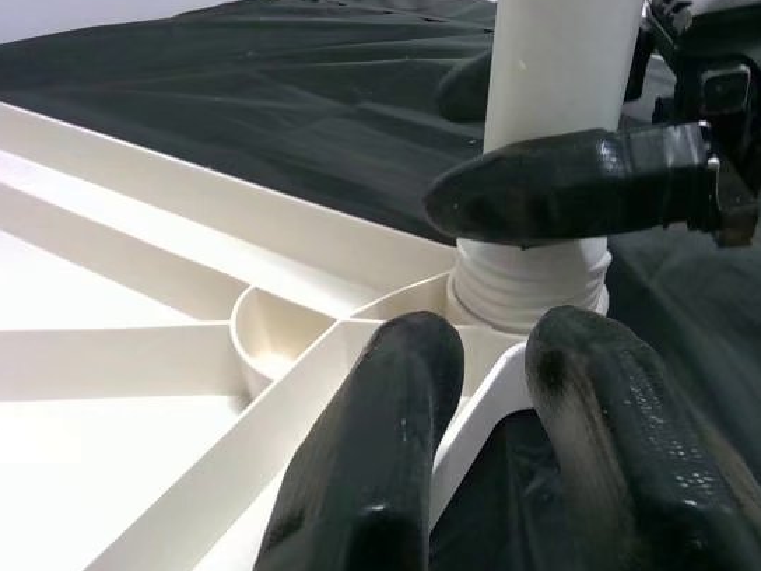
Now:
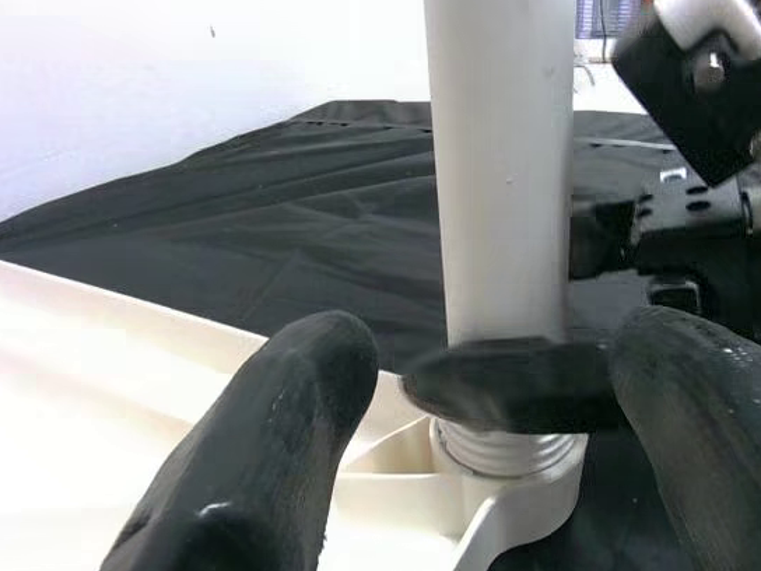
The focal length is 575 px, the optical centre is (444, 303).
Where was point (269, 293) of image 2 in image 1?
[261, 157]
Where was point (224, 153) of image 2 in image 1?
[214, 16]
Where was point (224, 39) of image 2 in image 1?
out of view
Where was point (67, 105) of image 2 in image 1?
out of view
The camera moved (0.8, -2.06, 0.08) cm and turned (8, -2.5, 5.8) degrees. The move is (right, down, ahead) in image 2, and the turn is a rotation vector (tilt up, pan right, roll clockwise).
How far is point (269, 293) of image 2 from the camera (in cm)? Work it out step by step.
Same point in image 1: (261, 157)
Lens distortion: small
With the camera's turn undone = (261, 157) rotated by (-8, 2.5, -5.8) degrees = (283, 258)
Parallax in y = 258 - 293 = -35 px
Pixels from centre = 258 - 303 = -45 px
Depth = (focal length * move down - pixels from centre * move ahead) / parallax = (575 * (-2.06) - (-45) * 0.08) / (-35) = (-1184.5 - (-3.6)) / (-35) = -1180.9 / (-35) = 33.7 cm
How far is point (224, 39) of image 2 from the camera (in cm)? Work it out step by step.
Same point in image 1: out of view, so can't triangulate
Estimated depth: about 65.3 cm
